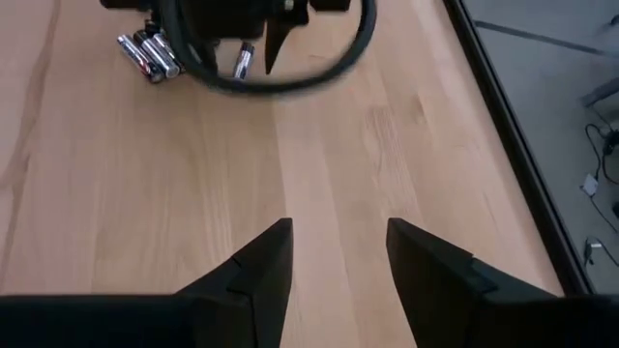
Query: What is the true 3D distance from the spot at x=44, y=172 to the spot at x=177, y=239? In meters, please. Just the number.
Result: 0.106
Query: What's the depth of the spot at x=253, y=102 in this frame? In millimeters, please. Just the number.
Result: 307
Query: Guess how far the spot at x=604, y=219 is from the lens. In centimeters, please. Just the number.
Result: 182.7
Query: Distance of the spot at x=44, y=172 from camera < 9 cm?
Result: no
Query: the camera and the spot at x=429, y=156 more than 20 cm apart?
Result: yes
